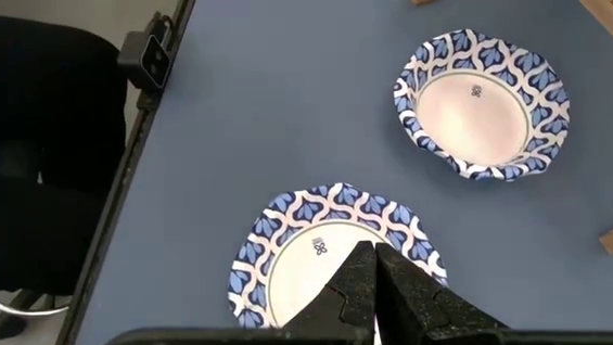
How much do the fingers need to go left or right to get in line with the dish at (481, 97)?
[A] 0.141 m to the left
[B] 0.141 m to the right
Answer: [B] 0.141 m to the right
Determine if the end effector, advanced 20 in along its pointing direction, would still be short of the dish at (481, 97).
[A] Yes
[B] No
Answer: [B] No
